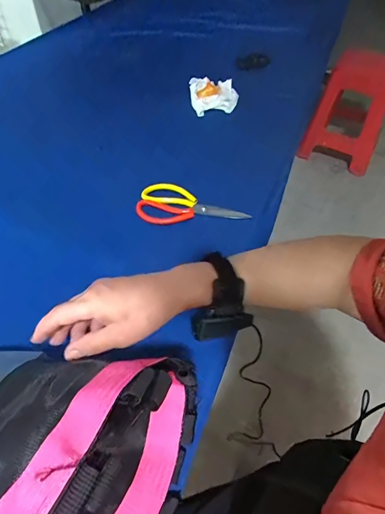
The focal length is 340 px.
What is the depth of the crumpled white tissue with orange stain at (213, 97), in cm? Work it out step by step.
Edge pixels: (190, 96), (238, 96)
Actual span ≈ 13.2 cm
Span in the image = 238 - 190 = 48 px
Depth = focal length * actual span / span in the image = 340 * 13.2 / 48 = 93.5 cm
